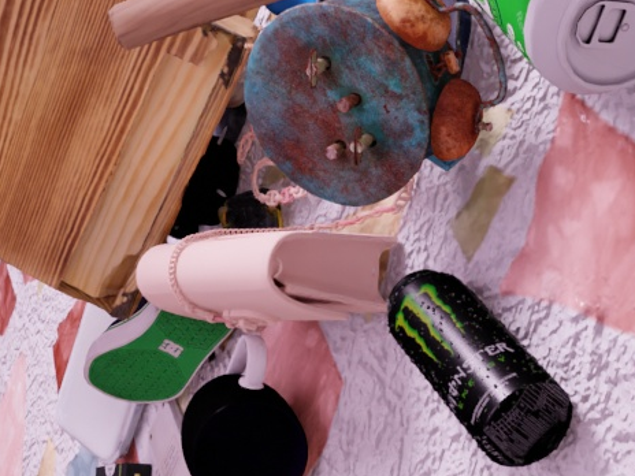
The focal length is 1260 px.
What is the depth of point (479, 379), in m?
0.66
